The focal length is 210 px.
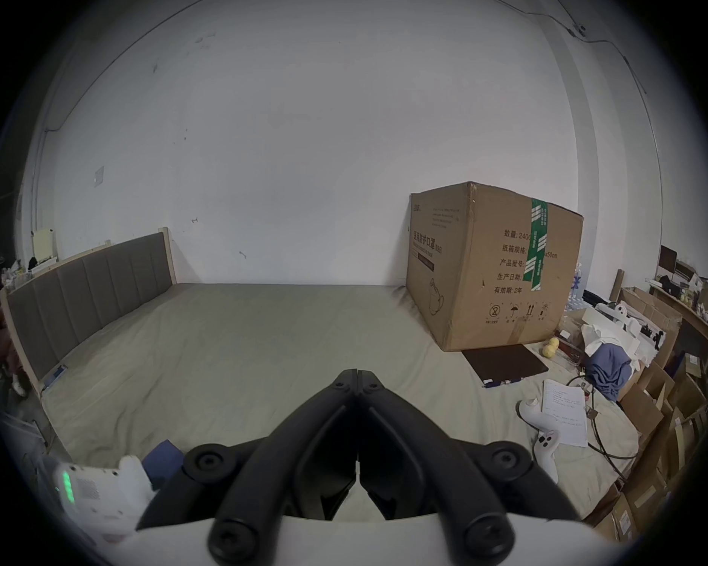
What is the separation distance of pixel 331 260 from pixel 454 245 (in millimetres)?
703

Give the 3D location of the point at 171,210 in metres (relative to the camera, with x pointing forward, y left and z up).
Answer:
(0.997, 1.173, 0.464)

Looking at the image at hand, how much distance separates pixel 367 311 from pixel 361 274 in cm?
34.2

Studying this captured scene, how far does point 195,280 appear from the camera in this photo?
3.789 ft

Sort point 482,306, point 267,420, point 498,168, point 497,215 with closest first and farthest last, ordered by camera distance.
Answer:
1. point 267,420
2. point 497,215
3. point 482,306
4. point 498,168

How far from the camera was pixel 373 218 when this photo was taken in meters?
1.065

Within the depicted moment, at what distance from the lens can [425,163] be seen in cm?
96.4

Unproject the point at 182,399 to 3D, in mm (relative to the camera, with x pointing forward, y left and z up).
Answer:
(355, 413, -280)

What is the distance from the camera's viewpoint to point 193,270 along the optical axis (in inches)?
44.57

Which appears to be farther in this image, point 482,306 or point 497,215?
point 482,306

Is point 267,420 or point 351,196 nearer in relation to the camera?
point 267,420

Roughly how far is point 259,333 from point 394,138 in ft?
3.534

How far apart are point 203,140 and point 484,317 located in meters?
1.614

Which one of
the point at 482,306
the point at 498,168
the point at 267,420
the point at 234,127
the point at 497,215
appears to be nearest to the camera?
the point at 267,420

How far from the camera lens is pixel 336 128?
90.3 cm

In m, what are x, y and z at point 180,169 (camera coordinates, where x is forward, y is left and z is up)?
(0.914, 1.074, 0.698)

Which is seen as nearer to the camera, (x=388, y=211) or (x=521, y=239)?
(x=521, y=239)

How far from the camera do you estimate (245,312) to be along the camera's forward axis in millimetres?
809

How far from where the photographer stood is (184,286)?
1.068m

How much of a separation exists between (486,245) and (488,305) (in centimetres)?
17.9

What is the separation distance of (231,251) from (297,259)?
40.8 centimetres

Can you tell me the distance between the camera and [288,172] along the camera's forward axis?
0.976 meters

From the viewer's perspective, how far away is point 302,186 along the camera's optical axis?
100.4 cm
